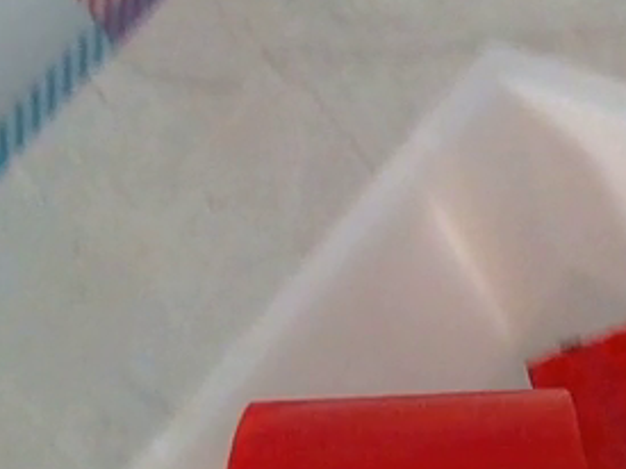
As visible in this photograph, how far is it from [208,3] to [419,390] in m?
0.270

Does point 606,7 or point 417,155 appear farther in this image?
point 606,7

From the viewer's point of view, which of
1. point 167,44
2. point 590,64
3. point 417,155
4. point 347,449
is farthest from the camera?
point 167,44

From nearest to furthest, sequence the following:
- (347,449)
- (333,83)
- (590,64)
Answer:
1. (347,449)
2. (590,64)
3. (333,83)

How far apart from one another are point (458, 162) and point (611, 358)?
61 mm

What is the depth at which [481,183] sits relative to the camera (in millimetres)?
210

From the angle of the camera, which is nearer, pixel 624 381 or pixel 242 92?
pixel 624 381

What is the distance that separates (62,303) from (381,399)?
0.287 metres

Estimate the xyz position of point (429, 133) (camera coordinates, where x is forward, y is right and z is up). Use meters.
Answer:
(0.206, 0.027, 0.023)

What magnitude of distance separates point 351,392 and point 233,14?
0.846ft

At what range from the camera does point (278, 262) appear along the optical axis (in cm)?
31.6

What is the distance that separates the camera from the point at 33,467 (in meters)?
0.312

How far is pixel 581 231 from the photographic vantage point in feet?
0.731

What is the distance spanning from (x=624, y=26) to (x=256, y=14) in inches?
6.72

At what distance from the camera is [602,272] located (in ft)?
0.775

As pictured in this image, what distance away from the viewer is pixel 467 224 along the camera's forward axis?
8.41 inches

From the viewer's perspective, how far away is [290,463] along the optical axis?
0.080 metres

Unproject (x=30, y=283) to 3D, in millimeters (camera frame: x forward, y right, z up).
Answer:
(374, -113, -21)

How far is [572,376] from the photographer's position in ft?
0.701

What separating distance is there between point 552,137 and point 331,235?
5.5cm

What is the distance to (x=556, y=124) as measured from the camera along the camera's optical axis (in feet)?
0.654

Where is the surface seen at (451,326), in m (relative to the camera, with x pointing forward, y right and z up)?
(0.225, 0.036, -0.024)

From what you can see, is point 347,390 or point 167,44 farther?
point 167,44
